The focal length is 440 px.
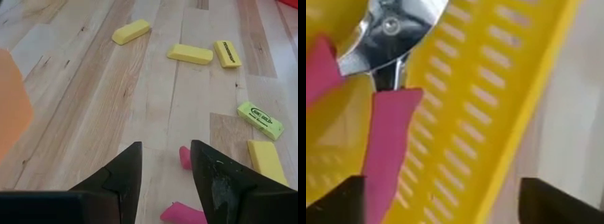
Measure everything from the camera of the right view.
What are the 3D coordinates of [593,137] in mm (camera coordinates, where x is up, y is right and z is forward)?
(-15, 81, 271)

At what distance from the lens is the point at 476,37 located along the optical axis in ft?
0.512

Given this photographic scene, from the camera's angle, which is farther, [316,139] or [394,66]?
[316,139]

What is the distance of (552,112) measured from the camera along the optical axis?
0.793 feet

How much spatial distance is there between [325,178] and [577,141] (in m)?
0.150

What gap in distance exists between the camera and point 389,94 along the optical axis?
0.141 metres

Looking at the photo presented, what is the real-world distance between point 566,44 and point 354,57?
116 mm

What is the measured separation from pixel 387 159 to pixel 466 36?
0.052 metres

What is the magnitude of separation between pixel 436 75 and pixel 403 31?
0.087 ft

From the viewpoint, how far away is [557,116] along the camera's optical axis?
0.245 m

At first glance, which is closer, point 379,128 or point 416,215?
point 379,128

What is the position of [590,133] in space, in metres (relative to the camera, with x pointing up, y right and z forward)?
(-0.013, 0.079, 0.268)

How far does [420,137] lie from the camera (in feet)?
0.588

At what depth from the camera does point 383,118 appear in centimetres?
14.1

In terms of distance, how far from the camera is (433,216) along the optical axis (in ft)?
0.572

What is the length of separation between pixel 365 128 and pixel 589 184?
0.556 ft

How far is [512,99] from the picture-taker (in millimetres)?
147

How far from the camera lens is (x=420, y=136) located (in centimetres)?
17.9

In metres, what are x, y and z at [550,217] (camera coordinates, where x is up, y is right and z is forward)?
(-0.021, 0.018, 0.089)

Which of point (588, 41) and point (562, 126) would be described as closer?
point (588, 41)

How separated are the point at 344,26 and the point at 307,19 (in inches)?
0.54

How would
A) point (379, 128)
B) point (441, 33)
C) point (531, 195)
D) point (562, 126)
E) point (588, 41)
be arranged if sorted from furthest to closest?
1. point (562, 126)
2. point (588, 41)
3. point (441, 33)
4. point (379, 128)
5. point (531, 195)

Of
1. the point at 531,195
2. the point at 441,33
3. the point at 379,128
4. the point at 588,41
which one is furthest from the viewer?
the point at 588,41
